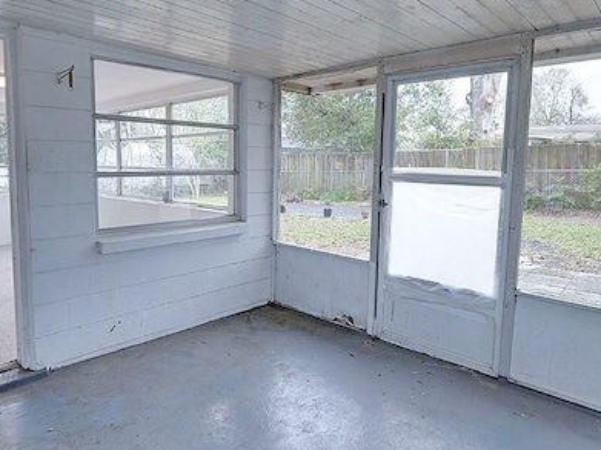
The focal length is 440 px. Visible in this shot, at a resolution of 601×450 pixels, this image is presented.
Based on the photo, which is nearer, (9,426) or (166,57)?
(9,426)

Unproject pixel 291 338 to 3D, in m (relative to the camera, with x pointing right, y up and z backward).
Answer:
(-0.09, -0.90, -3.60)

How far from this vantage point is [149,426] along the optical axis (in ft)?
7.73

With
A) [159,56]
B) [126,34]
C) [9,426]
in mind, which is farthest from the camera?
[159,56]

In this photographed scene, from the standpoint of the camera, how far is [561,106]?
284 centimetres

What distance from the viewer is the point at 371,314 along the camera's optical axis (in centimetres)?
370

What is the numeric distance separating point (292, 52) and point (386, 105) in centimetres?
84

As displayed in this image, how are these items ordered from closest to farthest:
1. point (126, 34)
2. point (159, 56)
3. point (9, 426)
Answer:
point (9, 426) < point (126, 34) < point (159, 56)

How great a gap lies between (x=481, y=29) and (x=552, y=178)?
1020mm

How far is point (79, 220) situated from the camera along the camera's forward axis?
9.59 feet

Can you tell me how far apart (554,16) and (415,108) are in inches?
42.7

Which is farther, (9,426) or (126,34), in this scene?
(126,34)

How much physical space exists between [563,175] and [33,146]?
130 inches

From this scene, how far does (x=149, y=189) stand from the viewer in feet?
11.6

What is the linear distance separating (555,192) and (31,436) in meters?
3.26

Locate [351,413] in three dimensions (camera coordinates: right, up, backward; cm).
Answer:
(27, -106, -257)

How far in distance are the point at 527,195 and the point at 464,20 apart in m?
1.16

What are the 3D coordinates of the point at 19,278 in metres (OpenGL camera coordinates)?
(-1.82, -0.34, -2.73)

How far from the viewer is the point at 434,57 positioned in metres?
3.14

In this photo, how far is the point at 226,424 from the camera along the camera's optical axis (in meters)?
2.40

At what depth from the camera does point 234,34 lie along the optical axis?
2713mm

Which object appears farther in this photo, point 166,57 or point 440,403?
point 166,57

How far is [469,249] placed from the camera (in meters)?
3.15
